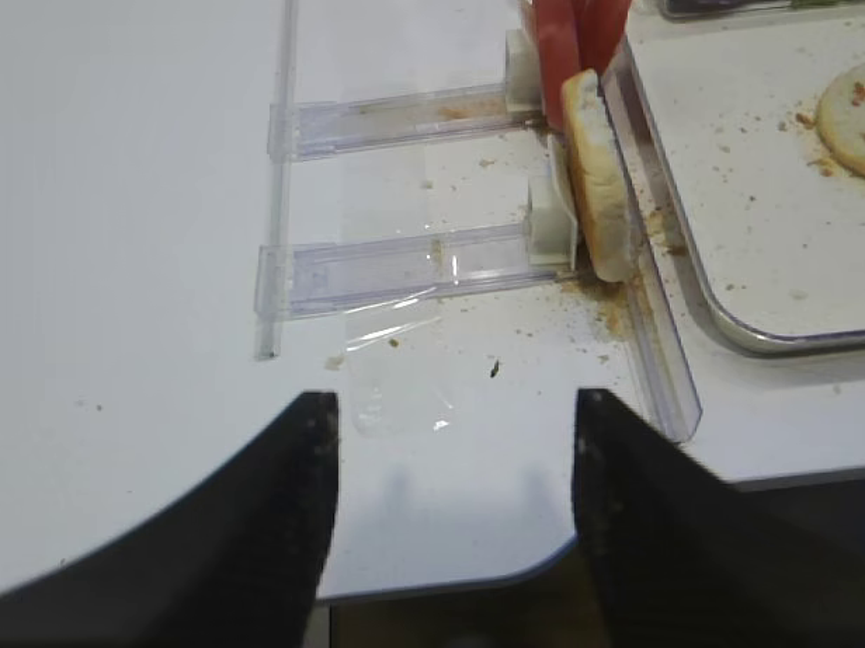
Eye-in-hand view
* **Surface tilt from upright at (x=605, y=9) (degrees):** 45 degrees
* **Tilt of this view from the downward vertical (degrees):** 30 degrees
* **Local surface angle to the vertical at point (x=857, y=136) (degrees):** 83 degrees
